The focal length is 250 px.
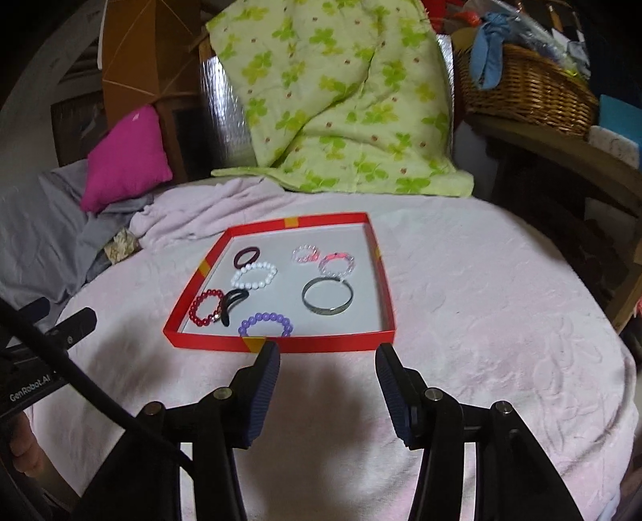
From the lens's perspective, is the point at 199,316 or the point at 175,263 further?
the point at 175,263

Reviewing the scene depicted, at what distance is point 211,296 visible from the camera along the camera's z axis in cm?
32.7

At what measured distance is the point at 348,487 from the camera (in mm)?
142

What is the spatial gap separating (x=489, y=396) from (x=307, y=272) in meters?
0.276

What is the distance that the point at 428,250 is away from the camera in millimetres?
376

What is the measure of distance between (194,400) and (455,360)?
10.86 inches

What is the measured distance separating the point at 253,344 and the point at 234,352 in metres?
0.036

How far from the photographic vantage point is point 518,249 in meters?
0.364

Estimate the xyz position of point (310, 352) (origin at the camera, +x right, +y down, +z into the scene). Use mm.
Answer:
(-15, 71, 245)

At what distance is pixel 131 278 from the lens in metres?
0.413

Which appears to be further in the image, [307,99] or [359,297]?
[307,99]

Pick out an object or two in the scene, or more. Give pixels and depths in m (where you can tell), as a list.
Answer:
- silver bangle (328, 297)
- black clip (225, 314): 0.280 m
- shallow red box lid (382, 283)
- dark brown ring (246, 257)

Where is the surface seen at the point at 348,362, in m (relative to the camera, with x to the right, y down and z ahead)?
(0.023, 0.079, 0.235)

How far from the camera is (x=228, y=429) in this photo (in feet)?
0.216

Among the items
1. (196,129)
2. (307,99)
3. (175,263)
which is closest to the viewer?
(175,263)

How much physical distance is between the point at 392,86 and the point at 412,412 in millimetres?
944

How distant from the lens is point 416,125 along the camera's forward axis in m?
0.665

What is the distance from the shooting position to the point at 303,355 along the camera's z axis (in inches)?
9.73
